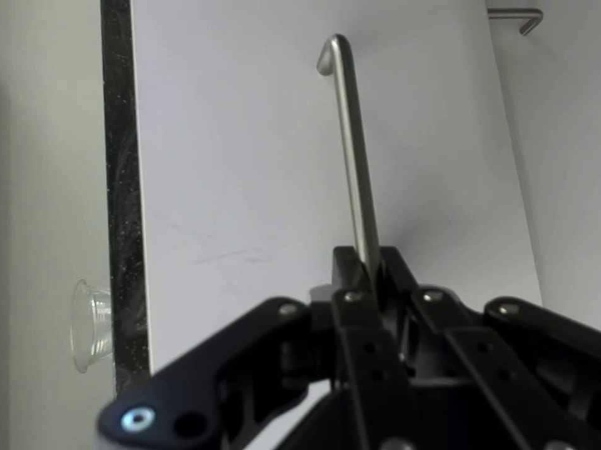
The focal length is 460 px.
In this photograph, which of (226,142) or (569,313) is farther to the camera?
(569,313)

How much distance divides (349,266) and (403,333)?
2.7cm

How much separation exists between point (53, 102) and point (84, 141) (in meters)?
0.106

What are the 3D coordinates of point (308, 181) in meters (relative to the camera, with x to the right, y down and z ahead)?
(0.003, -0.017, 0.181)

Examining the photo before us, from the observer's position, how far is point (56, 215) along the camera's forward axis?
880 mm

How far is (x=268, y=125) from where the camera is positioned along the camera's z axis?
0.602ft

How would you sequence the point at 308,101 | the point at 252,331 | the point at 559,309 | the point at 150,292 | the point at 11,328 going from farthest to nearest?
the point at 11,328 > the point at 559,309 > the point at 308,101 > the point at 150,292 > the point at 252,331

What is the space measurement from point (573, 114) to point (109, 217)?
39.5cm

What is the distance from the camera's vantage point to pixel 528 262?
0.609ft

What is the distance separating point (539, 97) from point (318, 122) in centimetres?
30.7

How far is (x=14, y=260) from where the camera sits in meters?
0.851

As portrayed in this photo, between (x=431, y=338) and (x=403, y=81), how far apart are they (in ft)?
0.390

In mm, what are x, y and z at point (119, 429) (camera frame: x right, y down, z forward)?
(-32, 36, 79)

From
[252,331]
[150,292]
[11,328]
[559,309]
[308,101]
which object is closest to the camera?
[252,331]

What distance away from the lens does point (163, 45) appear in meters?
0.184

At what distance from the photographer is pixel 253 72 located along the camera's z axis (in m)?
0.187

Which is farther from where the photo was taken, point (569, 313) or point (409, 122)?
point (569, 313)

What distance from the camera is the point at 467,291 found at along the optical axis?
0.586 feet

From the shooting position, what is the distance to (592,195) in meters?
0.401

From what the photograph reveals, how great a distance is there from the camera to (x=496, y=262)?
0.183m

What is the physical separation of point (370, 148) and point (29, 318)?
866 millimetres

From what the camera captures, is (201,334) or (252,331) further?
(201,334)

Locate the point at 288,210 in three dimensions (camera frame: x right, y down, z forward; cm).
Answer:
(-0.5, -0.6, 17.8)
